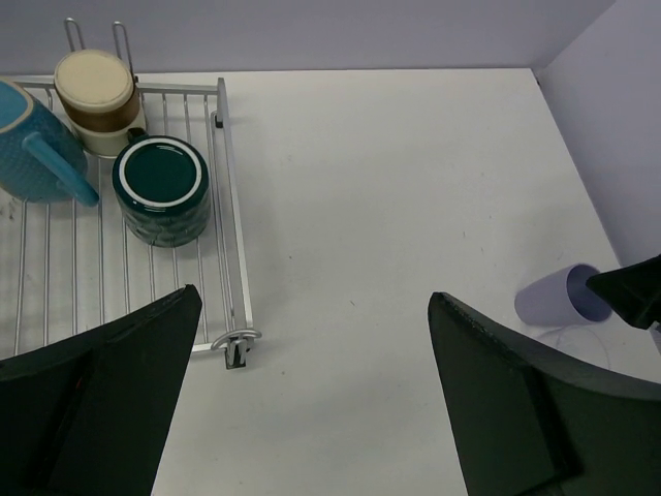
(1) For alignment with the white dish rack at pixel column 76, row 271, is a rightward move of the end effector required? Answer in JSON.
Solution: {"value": false}
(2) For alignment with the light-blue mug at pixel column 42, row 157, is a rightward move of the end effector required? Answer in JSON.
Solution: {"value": false}
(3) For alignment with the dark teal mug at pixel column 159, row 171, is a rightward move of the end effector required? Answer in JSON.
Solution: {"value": false}
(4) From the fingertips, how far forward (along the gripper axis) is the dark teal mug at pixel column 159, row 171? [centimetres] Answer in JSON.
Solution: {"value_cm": 20}
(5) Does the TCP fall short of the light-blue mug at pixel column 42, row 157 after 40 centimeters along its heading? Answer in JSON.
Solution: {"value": false}
